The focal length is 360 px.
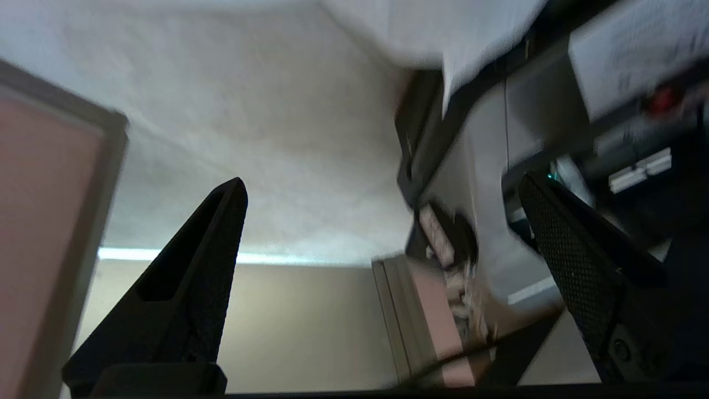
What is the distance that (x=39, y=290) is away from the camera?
33.6 centimetres

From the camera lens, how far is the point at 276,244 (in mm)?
823

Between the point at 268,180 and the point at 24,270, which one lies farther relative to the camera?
the point at 268,180

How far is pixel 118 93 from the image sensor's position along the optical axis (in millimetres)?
472

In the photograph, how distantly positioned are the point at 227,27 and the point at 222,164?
23.1 centimetres

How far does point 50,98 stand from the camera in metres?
0.44

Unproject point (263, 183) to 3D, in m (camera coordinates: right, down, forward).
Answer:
(-0.164, -0.036, 0.659)

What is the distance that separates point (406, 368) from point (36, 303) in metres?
0.78

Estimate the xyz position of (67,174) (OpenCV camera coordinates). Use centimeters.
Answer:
(-32.5, -3.2, 41.1)

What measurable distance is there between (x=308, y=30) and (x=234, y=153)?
0.759ft

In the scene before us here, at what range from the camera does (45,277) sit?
344mm

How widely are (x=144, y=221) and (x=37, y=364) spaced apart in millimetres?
403

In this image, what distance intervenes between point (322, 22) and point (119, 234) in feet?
1.82

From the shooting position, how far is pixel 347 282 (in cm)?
97.5

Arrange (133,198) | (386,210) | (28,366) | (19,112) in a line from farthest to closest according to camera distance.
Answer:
1. (386,210)
2. (133,198)
3. (19,112)
4. (28,366)

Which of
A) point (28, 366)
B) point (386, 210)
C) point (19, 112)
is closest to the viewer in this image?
point (28, 366)

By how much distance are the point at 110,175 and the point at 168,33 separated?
0.607 ft

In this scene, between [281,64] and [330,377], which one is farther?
[330,377]

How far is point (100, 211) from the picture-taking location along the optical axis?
408 mm

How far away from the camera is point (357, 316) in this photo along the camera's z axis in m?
0.94

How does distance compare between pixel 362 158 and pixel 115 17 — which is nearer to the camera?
pixel 115 17

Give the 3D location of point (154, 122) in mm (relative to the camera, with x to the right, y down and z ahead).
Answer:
(-283, -115, 515)

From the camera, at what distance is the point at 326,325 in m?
0.92
